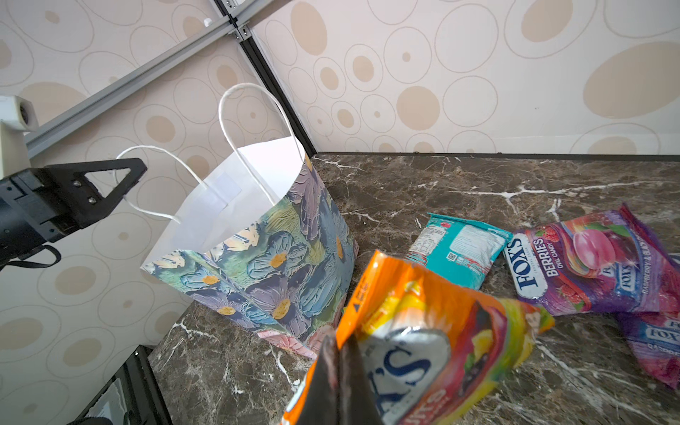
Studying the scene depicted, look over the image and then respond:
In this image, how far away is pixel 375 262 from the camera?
0.290 feet

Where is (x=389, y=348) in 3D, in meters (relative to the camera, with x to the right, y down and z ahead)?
(0.019, 0.049, 0.091)

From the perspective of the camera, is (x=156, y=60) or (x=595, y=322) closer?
(x=595, y=322)

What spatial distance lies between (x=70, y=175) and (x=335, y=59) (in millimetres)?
538

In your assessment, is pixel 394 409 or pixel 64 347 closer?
pixel 394 409

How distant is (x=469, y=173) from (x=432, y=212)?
0.386ft

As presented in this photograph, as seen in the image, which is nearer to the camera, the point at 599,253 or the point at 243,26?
the point at 599,253

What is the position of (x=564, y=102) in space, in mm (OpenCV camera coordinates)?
(388, -174, 410)

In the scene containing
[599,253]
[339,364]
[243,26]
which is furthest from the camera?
[243,26]

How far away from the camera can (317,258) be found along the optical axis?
31.7 cm

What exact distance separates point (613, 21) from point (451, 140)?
0.285 m

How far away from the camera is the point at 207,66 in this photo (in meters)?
0.634

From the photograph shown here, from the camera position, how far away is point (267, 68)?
0.723 meters

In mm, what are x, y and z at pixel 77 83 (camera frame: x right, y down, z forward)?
(-520, -237, 471)

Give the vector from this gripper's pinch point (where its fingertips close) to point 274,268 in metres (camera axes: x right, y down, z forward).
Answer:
(-0.073, 0.011, 0.174)

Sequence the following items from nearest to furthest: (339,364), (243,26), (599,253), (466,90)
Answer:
(339,364)
(599,253)
(466,90)
(243,26)

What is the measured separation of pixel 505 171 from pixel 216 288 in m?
0.534

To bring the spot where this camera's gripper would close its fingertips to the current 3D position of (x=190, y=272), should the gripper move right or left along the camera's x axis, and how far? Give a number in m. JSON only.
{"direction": "left", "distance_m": 0.174}

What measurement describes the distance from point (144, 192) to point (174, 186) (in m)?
0.064

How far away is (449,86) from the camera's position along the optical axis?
493 mm

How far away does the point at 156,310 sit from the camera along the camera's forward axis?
62.3 cm

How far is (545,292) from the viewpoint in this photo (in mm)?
287

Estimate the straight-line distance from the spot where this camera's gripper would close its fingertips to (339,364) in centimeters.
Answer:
2.0

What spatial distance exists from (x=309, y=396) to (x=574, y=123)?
589mm

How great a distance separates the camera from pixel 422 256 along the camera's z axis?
0.386m

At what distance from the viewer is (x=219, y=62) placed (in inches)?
25.70

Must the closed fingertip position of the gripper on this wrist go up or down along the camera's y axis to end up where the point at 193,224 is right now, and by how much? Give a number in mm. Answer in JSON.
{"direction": "up", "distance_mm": 32}
